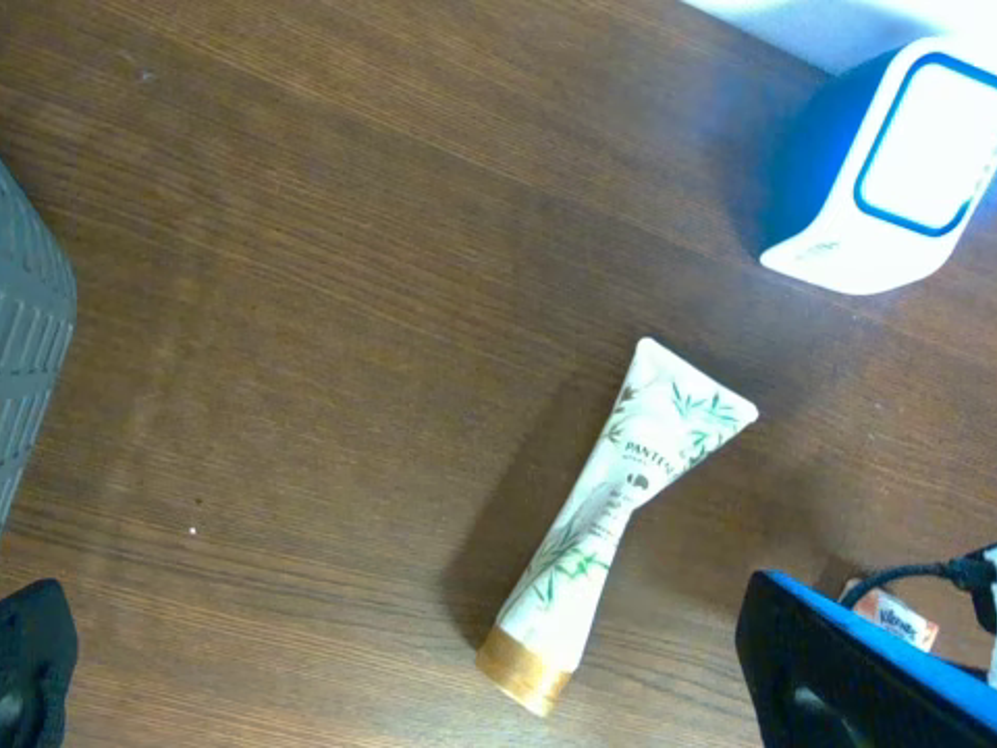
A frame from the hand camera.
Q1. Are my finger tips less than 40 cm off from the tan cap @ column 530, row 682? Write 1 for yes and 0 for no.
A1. 1

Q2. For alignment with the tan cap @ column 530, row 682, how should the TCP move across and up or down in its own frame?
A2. 6.3 cm to the right; 22.6 cm down

